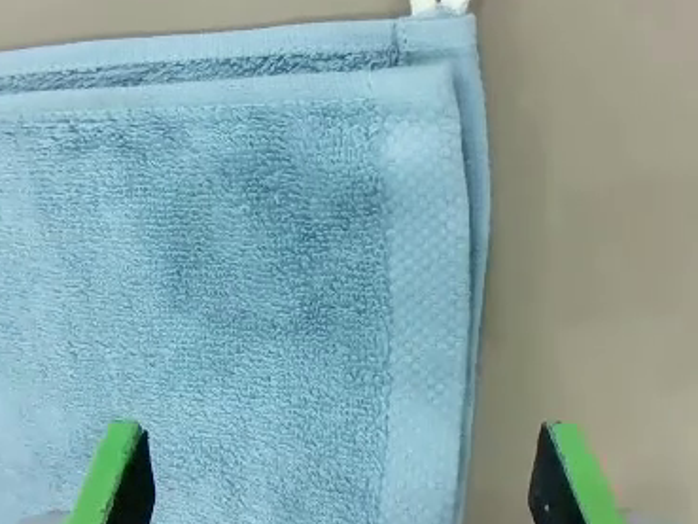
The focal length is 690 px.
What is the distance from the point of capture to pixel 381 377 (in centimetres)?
17.3

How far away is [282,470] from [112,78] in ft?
0.379

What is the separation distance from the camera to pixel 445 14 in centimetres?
14.9

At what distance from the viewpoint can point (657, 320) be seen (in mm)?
163

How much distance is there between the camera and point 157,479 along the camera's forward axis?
0.192 m

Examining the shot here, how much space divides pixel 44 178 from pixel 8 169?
0.013 metres

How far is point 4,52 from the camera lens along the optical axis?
169mm

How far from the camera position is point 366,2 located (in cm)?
15.5

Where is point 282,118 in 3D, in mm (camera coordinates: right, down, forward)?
(-15, -34, 158)

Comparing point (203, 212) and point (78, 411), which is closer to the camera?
point (203, 212)

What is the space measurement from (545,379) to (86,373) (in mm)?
128

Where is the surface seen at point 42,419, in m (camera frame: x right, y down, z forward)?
(-0.095, 0.049, 0.194)

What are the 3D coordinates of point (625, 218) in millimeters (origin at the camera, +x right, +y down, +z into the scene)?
(68, -11, 158)

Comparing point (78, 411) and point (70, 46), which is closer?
point (70, 46)

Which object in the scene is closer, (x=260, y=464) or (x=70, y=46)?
(x=70, y=46)

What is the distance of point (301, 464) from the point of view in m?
0.183

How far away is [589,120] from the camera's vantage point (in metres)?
0.154

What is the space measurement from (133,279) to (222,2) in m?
0.076

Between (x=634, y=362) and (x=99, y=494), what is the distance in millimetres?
132

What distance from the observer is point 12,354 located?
19.0 centimetres

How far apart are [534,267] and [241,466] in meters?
0.097
